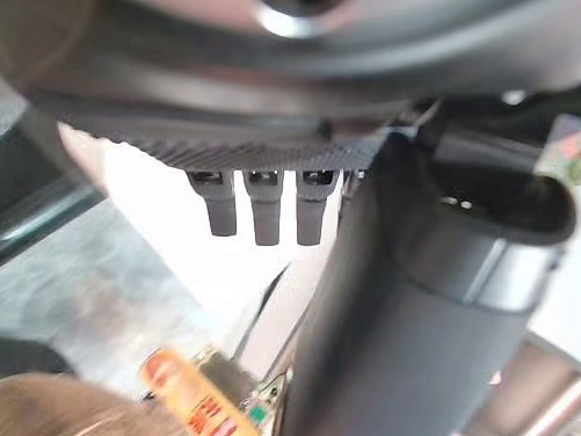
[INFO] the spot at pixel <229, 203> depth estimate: 6 inches
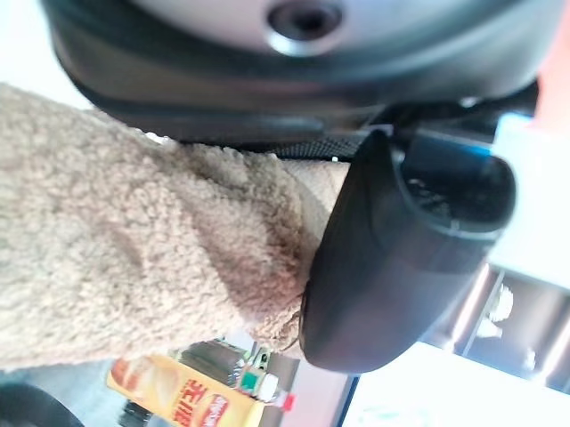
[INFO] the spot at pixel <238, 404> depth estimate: 13 inches
